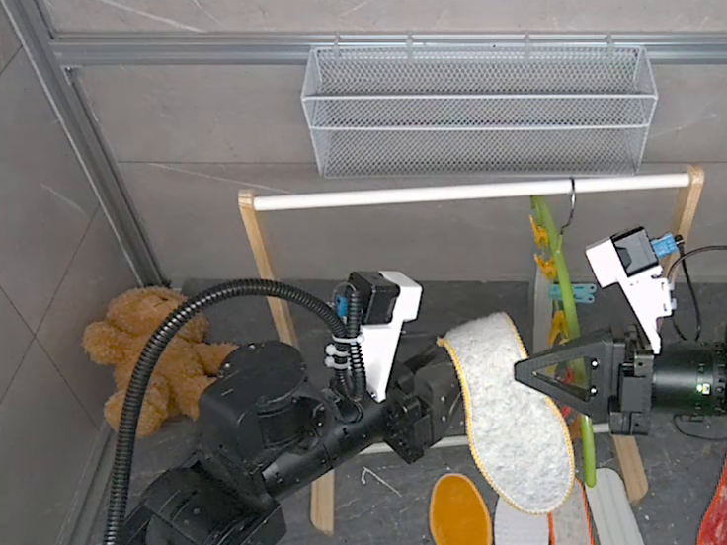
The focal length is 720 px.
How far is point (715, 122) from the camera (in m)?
1.04
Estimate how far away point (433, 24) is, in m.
0.92
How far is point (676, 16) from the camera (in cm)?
92.1
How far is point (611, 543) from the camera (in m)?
0.93
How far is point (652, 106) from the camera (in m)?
0.87
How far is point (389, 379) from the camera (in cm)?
53.5
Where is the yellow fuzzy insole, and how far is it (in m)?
(461, 517), 0.946 m
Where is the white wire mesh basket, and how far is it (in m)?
(605, 115), 0.905 m
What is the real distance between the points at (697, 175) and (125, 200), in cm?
86.5
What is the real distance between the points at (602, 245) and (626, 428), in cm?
13.5
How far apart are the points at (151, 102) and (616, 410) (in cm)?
83.1
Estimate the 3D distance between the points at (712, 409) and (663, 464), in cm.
50.3
